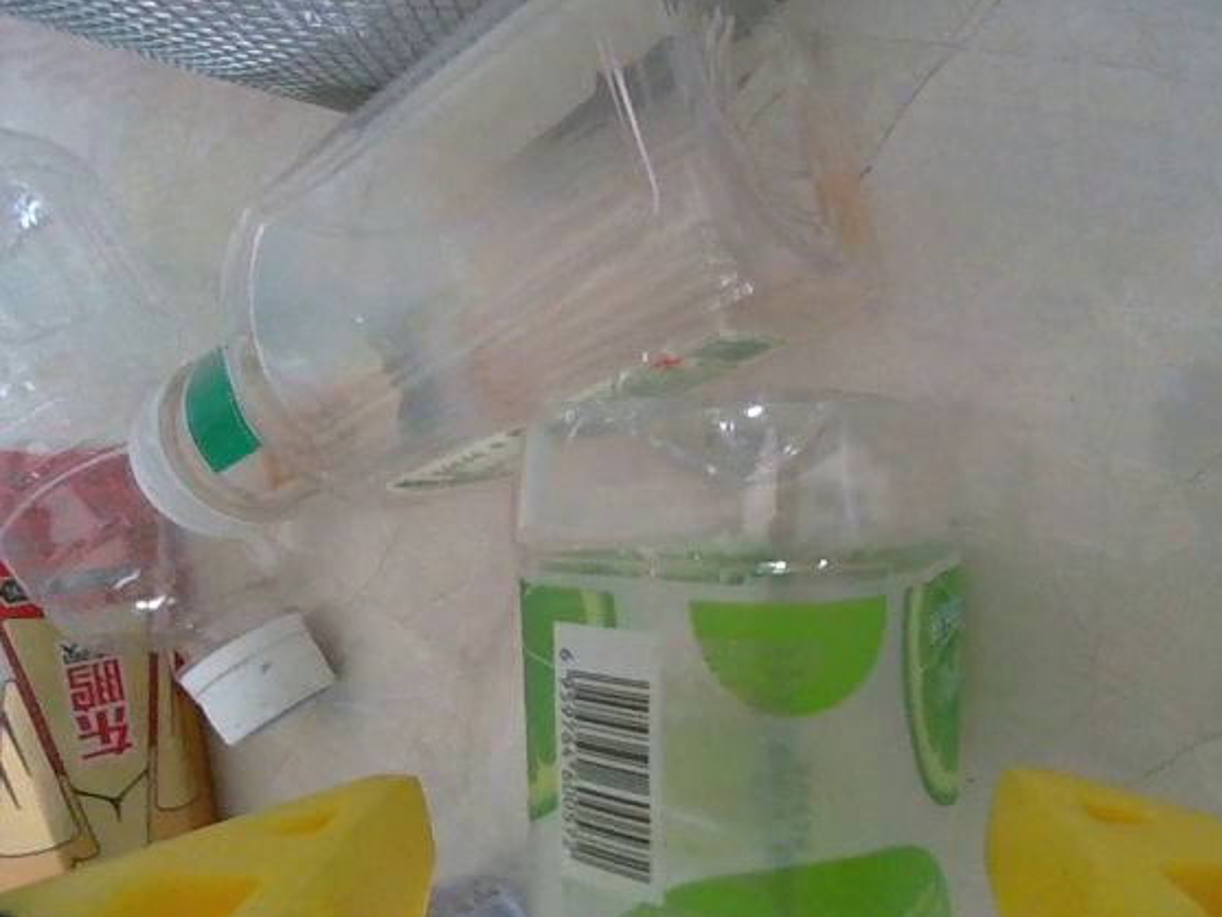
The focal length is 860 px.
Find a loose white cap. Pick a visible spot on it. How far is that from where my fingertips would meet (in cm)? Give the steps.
Where the fingertips would meet: at (705, 817), depth ≈ 9.3 cm
Loose white cap: at (255, 674), depth ≈ 21.0 cm
Forward = object depth - fingertip depth = 21.0 - 9.3 = 11.7 cm
Right of the fingertips ≈ -10.8 cm
Down from the fingertips ≈ 1.0 cm
Total distance = √(forward² + right² + down²) = √(11.7² + (-10.8)² + 1.0²) = 16.0 cm
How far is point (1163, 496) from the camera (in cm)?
12.6
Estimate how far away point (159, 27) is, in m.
0.142
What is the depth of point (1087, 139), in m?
0.129
